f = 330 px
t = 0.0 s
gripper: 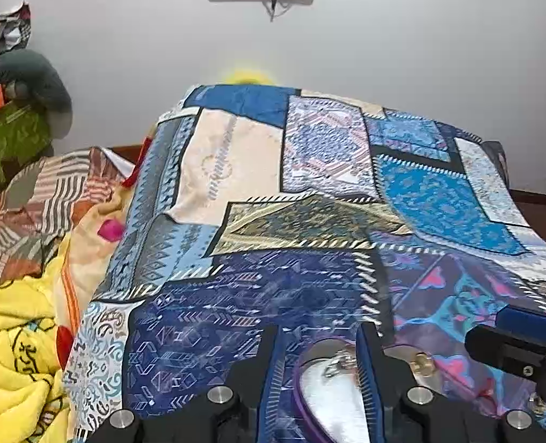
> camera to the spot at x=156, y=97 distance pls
1.32 metres
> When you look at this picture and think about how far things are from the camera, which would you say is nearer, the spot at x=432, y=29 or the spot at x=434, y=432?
the spot at x=434, y=432
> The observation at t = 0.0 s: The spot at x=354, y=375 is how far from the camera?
0.19 metres
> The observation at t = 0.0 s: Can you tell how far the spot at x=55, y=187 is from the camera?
0.76 metres
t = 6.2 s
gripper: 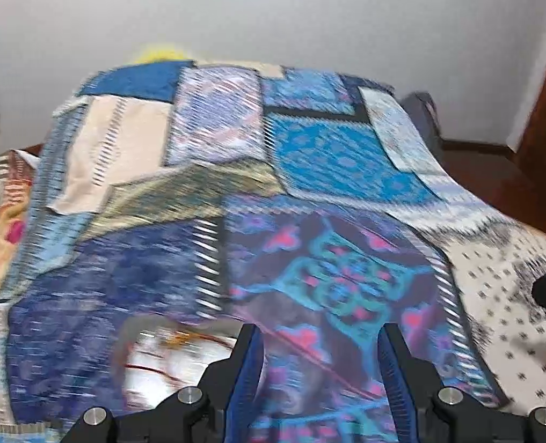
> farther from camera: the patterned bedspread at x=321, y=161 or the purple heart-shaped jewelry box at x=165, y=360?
the patterned bedspread
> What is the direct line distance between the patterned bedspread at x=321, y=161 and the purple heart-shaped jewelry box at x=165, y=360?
0.42 metres
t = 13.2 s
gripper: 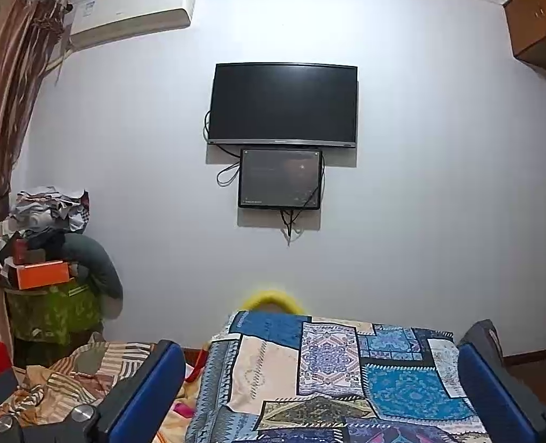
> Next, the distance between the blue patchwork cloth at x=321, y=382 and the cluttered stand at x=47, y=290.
1.30 metres
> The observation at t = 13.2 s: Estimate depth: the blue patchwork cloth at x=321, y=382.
0.75 metres
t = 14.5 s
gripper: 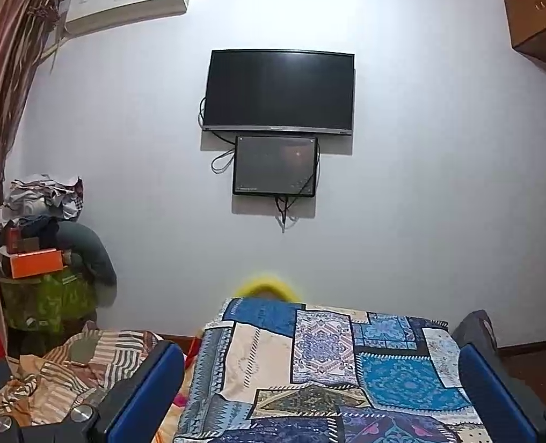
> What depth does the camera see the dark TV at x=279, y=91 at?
1.52 metres
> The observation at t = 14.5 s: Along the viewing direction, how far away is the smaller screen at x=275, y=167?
1.54 metres
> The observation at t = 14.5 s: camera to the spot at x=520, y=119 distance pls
1.50 metres
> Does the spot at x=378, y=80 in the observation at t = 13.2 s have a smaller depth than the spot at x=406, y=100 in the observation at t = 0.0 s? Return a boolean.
false
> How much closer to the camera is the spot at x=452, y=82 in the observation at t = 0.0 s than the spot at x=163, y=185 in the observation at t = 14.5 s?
0.41 metres
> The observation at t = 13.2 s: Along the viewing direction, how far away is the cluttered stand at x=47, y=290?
1.26 metres
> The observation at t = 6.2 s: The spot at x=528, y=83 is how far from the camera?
1.48 metres
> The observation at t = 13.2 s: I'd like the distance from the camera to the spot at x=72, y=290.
1.41 metres
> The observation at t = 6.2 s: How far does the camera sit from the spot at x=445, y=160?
1.67 metres
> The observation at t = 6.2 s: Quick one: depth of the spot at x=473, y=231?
0.35 metres
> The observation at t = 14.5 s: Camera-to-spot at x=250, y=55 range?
1.51 metres
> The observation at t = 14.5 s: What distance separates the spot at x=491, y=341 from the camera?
1.39 metres
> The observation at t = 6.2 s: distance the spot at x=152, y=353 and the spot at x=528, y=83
2.30 metres
